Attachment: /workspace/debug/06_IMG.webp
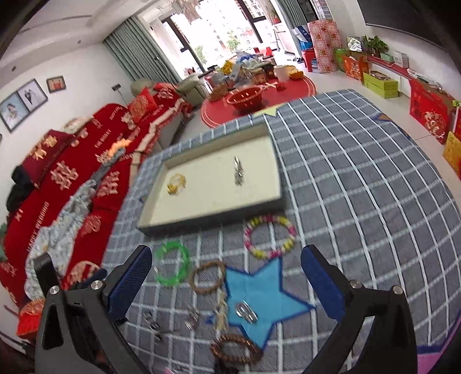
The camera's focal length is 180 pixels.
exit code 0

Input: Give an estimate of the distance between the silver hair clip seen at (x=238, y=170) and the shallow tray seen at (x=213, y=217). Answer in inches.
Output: 4.4 inches
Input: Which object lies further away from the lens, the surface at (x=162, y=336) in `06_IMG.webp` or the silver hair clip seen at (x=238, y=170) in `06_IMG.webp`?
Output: the silver hair clip seen at (x=238, y=170) in `06_IMG.webp`
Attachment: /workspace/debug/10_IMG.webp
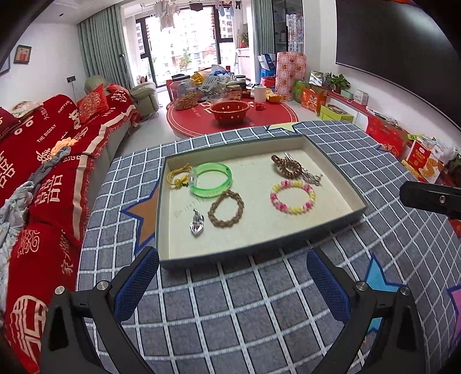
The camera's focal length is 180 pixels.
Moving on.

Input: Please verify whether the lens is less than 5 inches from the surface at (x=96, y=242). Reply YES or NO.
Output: NO
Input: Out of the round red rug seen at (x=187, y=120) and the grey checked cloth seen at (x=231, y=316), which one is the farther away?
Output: the round red rug
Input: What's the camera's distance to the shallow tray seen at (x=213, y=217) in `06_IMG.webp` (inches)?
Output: 10.6 inches
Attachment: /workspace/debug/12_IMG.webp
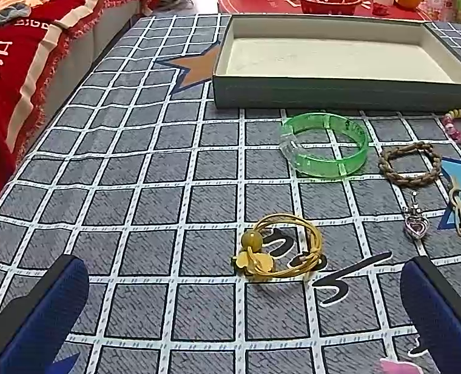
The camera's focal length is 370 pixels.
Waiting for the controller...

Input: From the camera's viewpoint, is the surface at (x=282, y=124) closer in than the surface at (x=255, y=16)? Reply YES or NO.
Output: YES
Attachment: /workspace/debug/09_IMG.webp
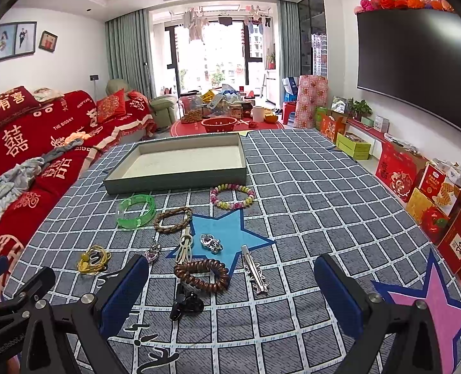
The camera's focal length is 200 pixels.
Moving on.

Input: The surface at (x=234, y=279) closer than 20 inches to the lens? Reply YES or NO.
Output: YES
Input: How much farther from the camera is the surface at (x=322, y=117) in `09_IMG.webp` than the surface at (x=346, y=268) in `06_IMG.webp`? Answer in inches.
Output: 83.7 inches
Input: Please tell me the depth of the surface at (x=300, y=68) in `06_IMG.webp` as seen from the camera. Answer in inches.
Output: 81.4 inches
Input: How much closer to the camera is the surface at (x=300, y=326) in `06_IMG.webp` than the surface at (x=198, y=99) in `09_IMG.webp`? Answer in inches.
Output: 47.2 inches
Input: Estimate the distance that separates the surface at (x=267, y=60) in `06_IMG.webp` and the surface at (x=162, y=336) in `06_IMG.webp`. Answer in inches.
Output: 59.8 inches
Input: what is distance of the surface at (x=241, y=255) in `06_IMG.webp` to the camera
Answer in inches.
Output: 9.3 inches
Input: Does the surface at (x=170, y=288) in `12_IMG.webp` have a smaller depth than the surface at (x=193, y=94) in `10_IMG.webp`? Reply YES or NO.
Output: YES
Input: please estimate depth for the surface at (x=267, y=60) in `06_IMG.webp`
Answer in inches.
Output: 39.5 inches
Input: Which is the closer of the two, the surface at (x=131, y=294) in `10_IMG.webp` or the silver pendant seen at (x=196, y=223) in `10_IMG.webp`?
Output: the surface at (x=131, y=294) in `10_IMG.webp`
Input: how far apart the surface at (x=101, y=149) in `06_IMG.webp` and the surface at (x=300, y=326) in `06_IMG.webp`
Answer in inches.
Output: 77.8 inches
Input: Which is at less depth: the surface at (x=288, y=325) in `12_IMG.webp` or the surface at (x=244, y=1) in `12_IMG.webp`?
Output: the surface at (x=288, y=325) in `12_IMG.webp`
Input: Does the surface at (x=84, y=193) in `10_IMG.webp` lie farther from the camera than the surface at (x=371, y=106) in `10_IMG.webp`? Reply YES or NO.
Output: NO
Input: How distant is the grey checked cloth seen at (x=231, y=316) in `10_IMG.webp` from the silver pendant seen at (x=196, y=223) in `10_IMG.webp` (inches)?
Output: 5.1 inches
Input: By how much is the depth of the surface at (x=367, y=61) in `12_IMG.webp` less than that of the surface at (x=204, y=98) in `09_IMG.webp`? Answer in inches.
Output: 46.8 inches
